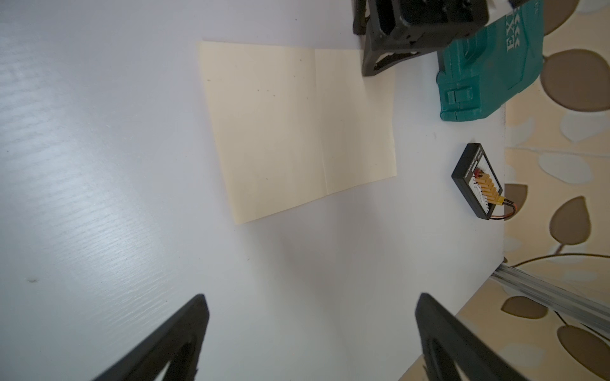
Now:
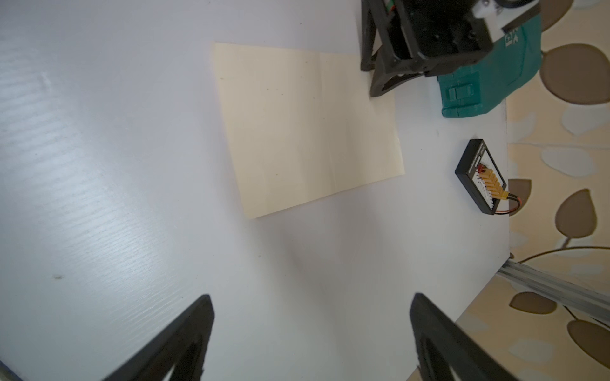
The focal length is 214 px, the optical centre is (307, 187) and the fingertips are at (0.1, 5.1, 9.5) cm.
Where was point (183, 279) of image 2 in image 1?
[170, 282]
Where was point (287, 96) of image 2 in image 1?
[280, 95]
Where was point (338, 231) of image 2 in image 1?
[332, 234]
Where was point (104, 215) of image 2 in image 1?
[83, 216]
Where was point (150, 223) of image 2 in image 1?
[133, 225]
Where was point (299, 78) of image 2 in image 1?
[293, 76]
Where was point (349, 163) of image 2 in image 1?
[344, 163]
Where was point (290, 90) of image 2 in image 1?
[283, 89]
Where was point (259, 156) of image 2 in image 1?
[249, 158]
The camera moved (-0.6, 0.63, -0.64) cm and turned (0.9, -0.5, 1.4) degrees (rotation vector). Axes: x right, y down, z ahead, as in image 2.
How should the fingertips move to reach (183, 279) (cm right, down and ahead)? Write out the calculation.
Match in image 1: (170, 282)
Lens distortion: small
Corrected for the turn = (170, 282) rotated by (-0.9, 0.5, -1.4) degrees = (174, 289)
Shift in y = 289 - 279 = 10 px
Pixels from centre = 289 - 187 = 102 px
Depth = (focal length * move down - pixels from centre * move ahead) / shift = (214 * 0.63 - 102 * (-0.64)) / 10 = (134.82 - (-65.28)) / 10 = 200.1 / 10 = 20.0 cm
Right of the camera ≈ -11.7 cm
Down from the camera ≈ 8.1 cm
Offset = (right, down, depth) - fingertips = (-11.7, 8.1, 20.0) - (0.1, 5.1, 9.5) = (-11.8, 3.0, 10.5) cm
Between the fingers? no
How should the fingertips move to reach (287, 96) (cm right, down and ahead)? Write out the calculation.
Match in image 1: (280, 95)
Lens distortion: small
Corrected for the turn = (280, 95) rotated by (-0.9, 0.5, -1.4) degrees = (280, 100)
Shift in x = 280 - 287 = -7 px, too small to triangulate
Estimated depth ≈ 21.7 cm
Right of the camera ≈ -2.1 cm
Down from the camera ≈ -8.7 cm
Offset = (right, down, depth) - fingertips = (-2.1, -8.7, 21.7) - (0.1, 5.1, 9.5) = (-2.2, -13.8, 12.2) cm
Between the fingers? no
